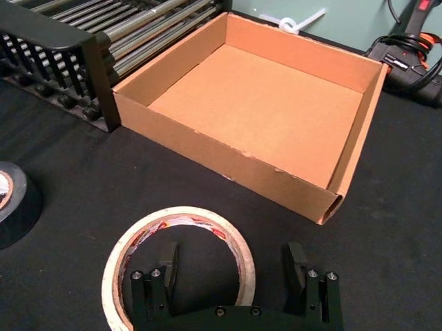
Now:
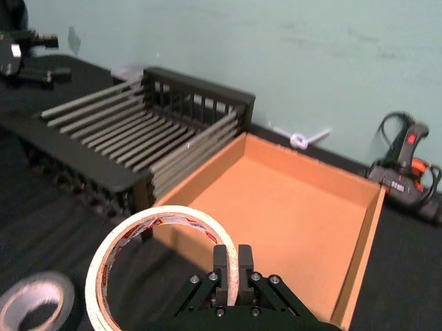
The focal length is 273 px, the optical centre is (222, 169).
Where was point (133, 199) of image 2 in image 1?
[87, 70]
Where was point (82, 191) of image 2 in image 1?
[30, 81]
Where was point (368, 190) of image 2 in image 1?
[368, 69]
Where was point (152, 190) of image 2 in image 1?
[111, 64]
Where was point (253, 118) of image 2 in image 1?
[234, 4]
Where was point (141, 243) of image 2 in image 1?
[109, 132]
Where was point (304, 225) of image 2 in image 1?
[295, 110]
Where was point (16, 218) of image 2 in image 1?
out of view
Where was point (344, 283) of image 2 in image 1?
[339, 162]
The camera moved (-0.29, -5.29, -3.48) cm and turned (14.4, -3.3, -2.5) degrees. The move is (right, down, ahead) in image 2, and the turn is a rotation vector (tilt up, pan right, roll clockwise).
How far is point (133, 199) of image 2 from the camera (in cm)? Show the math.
Match in image 1: (87, 70)
Lens distortion: small
With the camera's turn undone = (87, 70) rotated by (-14.4, 3.3, 2.5) degrees = (116, 139)
Shift in y = 139 − 199 = -60 px
Pixels from centre = 139 − 169 = -30 px
Depth = (focal length × move down − pixels from centre × move ahead) ÷ shift = (273 × (-5.29) − (-30) × (-3.48)) ÷ (-60) = (-1444.17 − 104.4) ÷ (-60) = -1548.57 ÷ (-60) = 25.8 cm
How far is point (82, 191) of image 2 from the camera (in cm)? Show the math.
Match in image 1: (30, 81)
Lens distortion: small
With the camera's turn undone = (30, 81) rotated by (-14.4, 3.3, 2.5) degrees = (63, 147)
Shift in y = 147 − 191 = -44 px
Pixels from centre = 147 − 169 = -22 px
Depth = (focal length × move down − pixels from centre × move ahead) ÷ shift = (273 × (-5.29) − (-22) × (-3.48)) ÷ (-44) = (-1444.17 − 76.56) ÷ (-44) = -1520.73 ÷ (-44) = 34.6 cm
